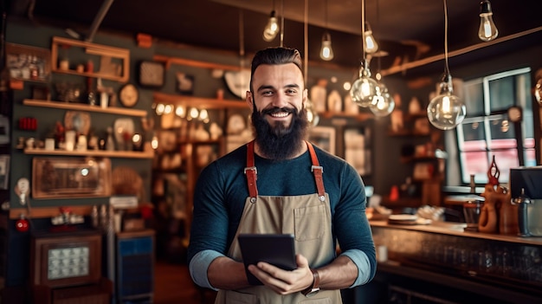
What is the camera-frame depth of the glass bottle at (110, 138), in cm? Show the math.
Opposite edges: (110, 126), (110, 150)
True span across the line of sight ≈ 26.9 cm
Apparent span = 150 - 126 = 24 px
Focal length ≈ 460 px
Distance = focal length * true span / apparent span = 460 * 26.9 / 24 = 515.6 cm
